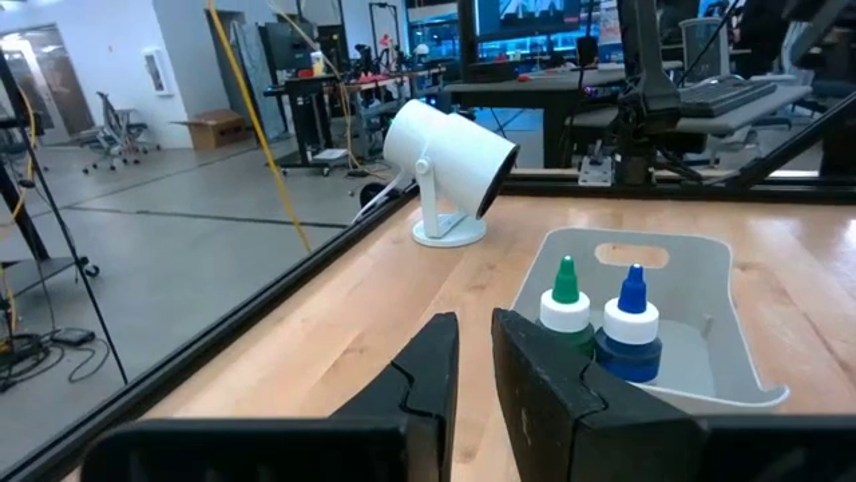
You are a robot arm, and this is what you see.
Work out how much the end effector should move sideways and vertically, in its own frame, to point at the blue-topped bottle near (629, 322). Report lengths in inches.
Shift 3.7 inches right and 2.4 inches down.
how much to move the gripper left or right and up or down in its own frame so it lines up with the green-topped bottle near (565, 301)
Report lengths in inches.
You'd move 2.5 inches right and 2.2 inches down.
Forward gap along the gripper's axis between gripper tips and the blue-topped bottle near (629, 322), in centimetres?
I'd say 10.3 centimetres.
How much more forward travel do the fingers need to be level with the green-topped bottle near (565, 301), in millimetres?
The green-topped bottle near (565, 301): 120 millimetres.
